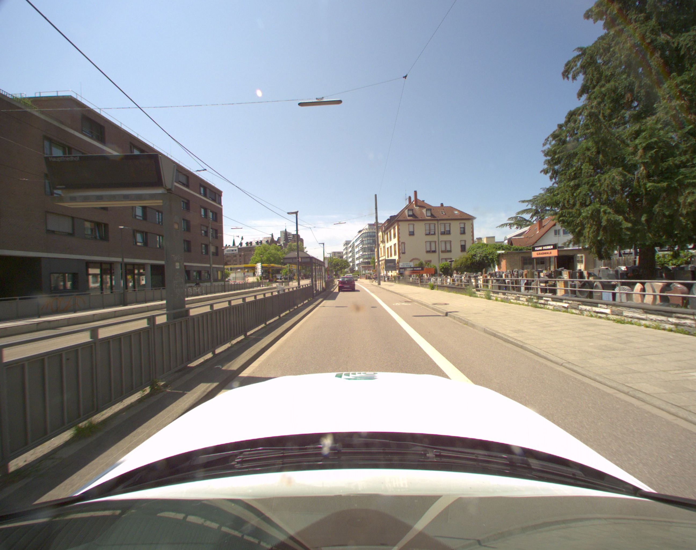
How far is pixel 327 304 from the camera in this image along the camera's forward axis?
14.3 meters

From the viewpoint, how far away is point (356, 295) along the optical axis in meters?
19.7

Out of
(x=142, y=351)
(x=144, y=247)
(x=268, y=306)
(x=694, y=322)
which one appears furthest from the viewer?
(x=144, y=247)

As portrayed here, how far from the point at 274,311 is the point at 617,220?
13.5 metres

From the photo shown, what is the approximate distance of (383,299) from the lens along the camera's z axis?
16.7 m

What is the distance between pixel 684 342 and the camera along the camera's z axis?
4.72 metres

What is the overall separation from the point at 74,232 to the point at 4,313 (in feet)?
53.3

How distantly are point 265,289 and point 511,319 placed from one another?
3074 centimetres

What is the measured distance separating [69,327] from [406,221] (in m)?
45.6

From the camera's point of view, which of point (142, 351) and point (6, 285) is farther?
point (6, 285)

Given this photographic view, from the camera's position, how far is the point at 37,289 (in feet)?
64.5

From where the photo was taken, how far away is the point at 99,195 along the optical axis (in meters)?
3.91

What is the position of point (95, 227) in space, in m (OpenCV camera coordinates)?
(-23.86, -4.17, 24.10)

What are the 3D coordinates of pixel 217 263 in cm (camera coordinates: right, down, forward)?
(-2325, -169, 4461)

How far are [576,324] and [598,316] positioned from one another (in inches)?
41.6

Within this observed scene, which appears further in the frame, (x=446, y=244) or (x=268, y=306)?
(x=446, y=244)

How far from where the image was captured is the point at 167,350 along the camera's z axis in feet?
11.7

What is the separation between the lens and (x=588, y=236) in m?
9.47

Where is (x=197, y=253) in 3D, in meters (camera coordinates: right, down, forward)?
(-23.32, -2.97, 39.06)

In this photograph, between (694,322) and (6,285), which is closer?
(694,322)

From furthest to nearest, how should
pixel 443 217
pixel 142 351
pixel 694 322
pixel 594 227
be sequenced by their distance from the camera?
1. pixel 443 217
2. pixel 594 227
3. pixel 694 322
4. pixel 142 351

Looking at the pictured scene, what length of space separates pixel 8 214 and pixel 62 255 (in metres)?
4.10

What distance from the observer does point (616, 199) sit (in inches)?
352
